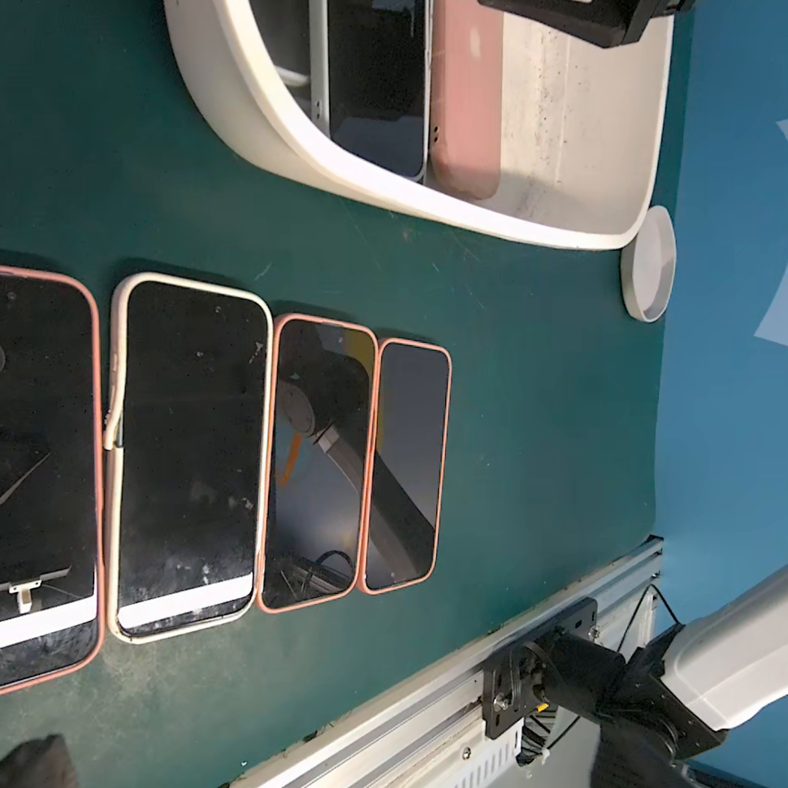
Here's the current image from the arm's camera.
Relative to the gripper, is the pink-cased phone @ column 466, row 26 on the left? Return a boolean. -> false
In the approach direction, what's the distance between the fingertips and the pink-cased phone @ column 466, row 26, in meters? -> 0.313 meters
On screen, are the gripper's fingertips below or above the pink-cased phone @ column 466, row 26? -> below
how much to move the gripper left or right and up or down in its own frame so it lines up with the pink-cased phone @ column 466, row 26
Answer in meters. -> right by 0.075 meters and up by 0.138 meters
